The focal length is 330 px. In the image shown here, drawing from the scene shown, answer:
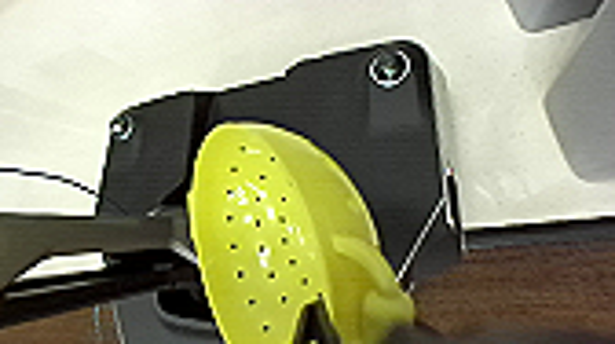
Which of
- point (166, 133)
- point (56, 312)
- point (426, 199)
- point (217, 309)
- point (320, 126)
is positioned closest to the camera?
point (217, 309)

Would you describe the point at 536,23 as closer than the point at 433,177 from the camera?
No

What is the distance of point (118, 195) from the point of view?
0.641 metres

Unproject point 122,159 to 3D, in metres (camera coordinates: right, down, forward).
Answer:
(-0.370, -0.026, 0.665)

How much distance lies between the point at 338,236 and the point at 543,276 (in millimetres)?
668

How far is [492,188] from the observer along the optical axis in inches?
25.65

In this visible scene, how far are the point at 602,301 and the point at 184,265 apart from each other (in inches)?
28.03

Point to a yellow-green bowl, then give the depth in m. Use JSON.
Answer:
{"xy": [276, 228], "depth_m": 0.213}

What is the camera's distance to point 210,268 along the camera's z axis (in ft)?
0.706

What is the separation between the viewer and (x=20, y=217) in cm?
25.2

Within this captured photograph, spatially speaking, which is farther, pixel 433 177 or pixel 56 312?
pixel 433 177

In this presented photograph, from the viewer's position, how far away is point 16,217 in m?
0.250

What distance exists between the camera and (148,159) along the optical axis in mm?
636

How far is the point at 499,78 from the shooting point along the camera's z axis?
658 mm

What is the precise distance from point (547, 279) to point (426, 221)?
0.411 m

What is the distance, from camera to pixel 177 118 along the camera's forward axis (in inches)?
24.91

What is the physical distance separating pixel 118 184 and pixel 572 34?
98.9cm

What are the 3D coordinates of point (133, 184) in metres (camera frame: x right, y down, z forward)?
(-0.331, 0.025, 0.632)
